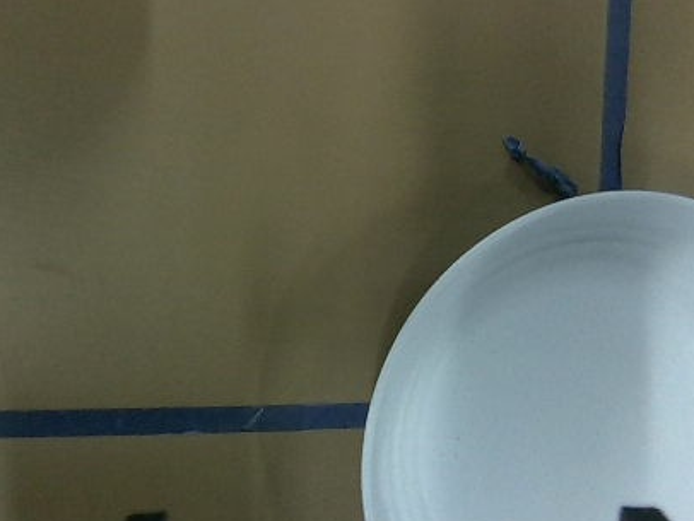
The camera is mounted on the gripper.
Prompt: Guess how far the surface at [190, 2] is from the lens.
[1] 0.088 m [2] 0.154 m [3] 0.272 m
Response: 3

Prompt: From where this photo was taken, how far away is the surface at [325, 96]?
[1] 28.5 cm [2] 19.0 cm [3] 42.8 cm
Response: 1

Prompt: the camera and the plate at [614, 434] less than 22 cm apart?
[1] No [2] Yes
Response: 1

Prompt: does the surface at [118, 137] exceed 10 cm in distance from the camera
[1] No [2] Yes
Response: 2

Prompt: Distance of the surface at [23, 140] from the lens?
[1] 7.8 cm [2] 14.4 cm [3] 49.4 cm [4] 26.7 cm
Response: 4

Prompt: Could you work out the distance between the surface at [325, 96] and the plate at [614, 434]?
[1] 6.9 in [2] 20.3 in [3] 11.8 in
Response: 1

